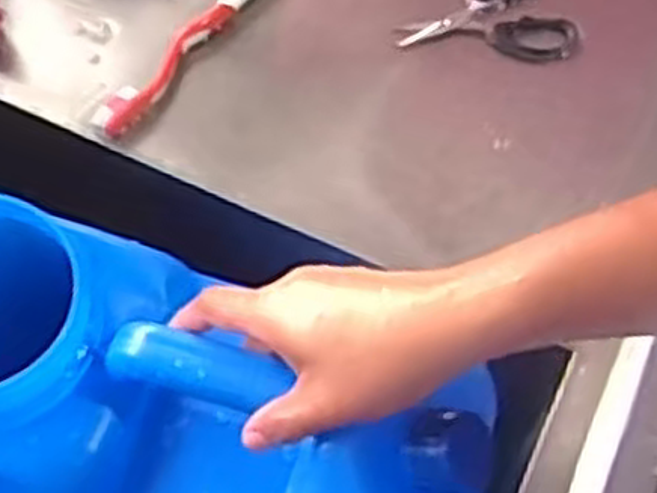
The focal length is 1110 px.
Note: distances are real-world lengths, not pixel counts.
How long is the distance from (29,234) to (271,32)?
0.697 feet

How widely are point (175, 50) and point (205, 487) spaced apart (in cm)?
26.9

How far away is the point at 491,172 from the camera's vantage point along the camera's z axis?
2.118 ft

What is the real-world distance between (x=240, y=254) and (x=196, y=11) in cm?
16.4

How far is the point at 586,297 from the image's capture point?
45.4 cm

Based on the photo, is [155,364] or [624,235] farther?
[155,364]

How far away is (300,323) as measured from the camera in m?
0.470

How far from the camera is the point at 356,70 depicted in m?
0.677

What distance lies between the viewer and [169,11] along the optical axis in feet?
2.264

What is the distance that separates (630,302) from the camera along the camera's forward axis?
454 mm

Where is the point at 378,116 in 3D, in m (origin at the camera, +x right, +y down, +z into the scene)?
(0.029, -0.077, 0.662)

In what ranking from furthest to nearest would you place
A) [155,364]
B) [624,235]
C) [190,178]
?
[190,178] → [155,364] → [624,235]

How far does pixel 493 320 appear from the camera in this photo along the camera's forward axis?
1.498 feet

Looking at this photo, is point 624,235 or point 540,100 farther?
point 540,100

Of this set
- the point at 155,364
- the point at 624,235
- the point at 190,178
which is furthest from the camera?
the point at 190,178

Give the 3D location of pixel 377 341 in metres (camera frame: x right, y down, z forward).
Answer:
(0.020, 0.039, 0.461)

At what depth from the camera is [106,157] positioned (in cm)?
63.8

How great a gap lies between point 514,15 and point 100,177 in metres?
0.273

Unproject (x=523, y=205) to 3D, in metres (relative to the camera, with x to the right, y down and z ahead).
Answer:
(0.108, -0.023, 0.636)

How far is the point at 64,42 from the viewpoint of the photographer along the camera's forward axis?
68.9 centimetres

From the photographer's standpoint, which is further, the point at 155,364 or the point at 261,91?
the point at 261,91

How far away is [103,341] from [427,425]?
163 millimetres

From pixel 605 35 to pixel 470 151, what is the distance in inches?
4.84
